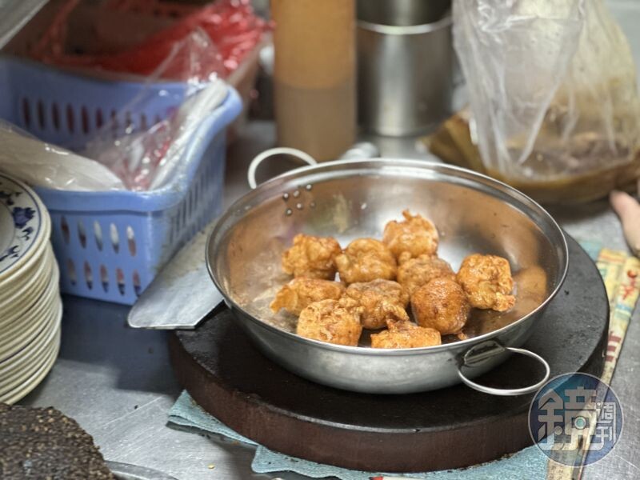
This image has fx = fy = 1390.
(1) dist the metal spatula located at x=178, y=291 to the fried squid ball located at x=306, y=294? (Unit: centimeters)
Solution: Roughly 10.1 centimeters in a straight line.
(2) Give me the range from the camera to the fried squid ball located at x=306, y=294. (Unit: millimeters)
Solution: That's 955 millimeters.
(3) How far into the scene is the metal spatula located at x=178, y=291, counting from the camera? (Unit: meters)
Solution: Its depth is about 0.997 meters.
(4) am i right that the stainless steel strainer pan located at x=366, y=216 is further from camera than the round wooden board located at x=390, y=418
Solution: Yes.
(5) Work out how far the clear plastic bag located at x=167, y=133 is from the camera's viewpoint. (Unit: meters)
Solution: Looks like 1.106 meters.
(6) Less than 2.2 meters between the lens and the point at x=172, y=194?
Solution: Yes.
